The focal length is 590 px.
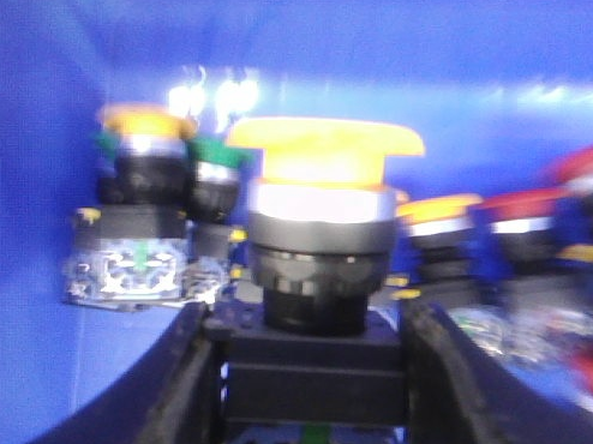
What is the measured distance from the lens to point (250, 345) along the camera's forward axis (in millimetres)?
98

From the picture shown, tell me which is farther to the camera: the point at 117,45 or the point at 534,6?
the point at 117,45

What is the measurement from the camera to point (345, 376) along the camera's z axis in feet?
0.319

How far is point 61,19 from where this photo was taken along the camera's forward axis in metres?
0.277

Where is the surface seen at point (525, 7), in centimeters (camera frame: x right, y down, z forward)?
(11.7, -11.0, 29.9)

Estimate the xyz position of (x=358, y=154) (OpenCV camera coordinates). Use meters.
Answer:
(0.010, -0.011, 0.097)

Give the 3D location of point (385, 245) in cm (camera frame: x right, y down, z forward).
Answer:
(1.5, 0.4, 10.1)

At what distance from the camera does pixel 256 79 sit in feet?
1.036

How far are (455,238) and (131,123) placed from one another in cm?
15.2

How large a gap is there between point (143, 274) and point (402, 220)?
118 mm

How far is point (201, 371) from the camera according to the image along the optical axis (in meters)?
0.091

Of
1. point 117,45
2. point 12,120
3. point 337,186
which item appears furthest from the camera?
point 117,45

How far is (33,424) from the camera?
26.6 cm

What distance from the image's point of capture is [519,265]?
26.8 centimetres

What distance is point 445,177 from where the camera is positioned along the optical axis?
0.300 m

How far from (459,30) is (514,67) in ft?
0.115

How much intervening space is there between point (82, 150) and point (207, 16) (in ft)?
0.322

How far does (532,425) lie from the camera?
0.070 metres

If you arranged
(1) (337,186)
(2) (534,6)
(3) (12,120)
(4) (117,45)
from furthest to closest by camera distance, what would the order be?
(4) (117,45)
(2) (534,6)
(3) (12,120)
(1) (337,186)

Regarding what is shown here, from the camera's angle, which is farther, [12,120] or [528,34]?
[528,34]

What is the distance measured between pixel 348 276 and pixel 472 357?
2.3 centimetres

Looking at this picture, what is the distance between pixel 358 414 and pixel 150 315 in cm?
21.8
